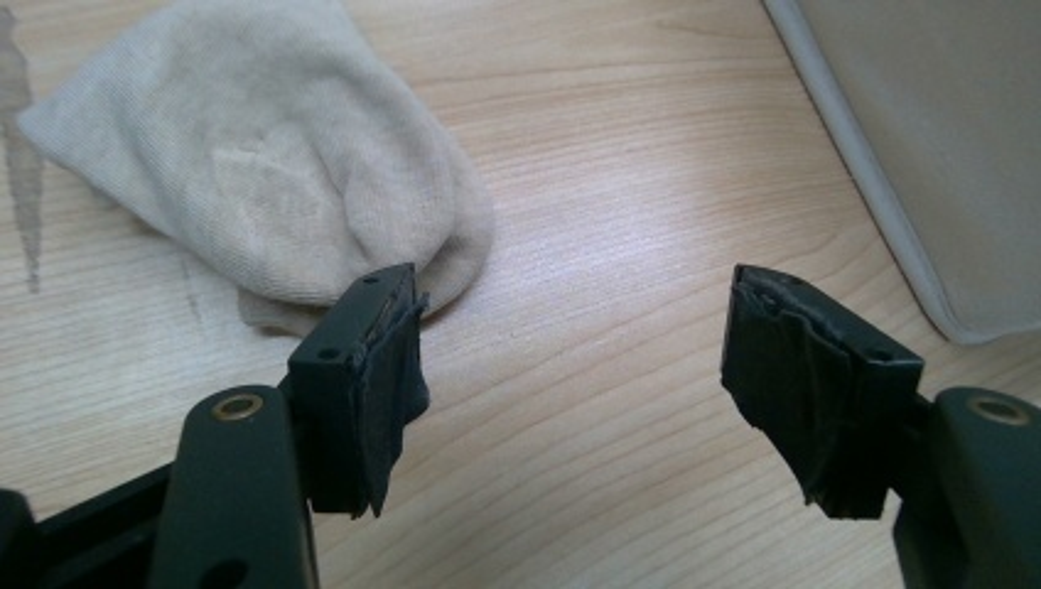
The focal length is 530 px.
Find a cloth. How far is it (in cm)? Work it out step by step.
Location: (271, 173)
Opposite edges: (189, 248), (395, 74)
Span in pixels = √((395 - 189)² + (248 - 74)²) = 270 px
True span ≈ 6.6 cm
Distance = focal length × true span / span in pixels = 530 × 6.6 / 270 = 13.0 cm
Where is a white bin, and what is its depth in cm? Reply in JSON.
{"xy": [931, 158], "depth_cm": 17.1}
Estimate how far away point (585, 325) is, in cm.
16.2
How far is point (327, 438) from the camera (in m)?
0.072
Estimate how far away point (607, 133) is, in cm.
18.1
